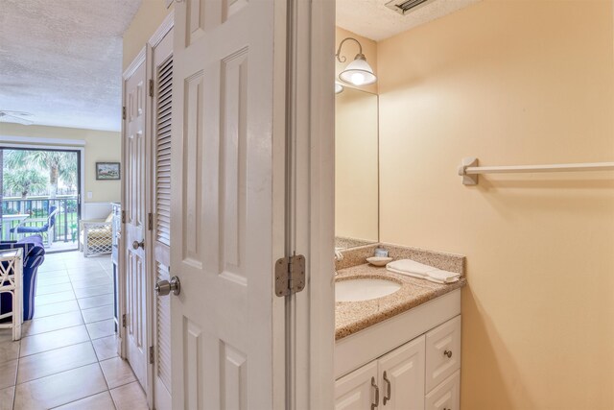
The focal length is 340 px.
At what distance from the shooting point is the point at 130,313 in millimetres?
2379

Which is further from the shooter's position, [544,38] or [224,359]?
[544,38]

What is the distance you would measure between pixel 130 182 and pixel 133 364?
1.27 m

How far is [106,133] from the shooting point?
269 inches

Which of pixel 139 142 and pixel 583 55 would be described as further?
pixel 139 142

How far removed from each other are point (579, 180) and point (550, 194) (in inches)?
4.6

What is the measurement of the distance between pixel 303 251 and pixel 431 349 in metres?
1.09

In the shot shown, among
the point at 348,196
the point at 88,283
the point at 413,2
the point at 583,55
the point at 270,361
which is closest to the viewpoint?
the point at 270,361

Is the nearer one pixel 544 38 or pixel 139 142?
pixel 544 38

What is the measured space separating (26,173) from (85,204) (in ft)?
3.84

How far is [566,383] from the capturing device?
1463 millimetres

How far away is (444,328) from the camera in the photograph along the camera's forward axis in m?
1.67

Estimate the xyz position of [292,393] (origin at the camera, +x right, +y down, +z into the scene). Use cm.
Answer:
(-4, 46, 84)

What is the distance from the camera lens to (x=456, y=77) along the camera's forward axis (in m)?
1.80

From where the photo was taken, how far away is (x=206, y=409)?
1.04 metres

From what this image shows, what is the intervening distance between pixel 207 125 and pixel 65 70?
123 inches

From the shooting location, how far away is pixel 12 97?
166 inches

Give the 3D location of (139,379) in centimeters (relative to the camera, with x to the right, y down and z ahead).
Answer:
(-112, 117, 226)

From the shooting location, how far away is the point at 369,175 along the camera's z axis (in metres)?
2.18

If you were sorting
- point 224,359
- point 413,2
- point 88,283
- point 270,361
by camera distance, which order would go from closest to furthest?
point 270,361 < point 224,359 < point 413,2 < point 88,283

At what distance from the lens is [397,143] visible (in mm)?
2082

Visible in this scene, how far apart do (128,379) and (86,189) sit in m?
5.55

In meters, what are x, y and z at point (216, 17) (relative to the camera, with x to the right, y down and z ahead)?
(-0.27, -0.56, 1.01)
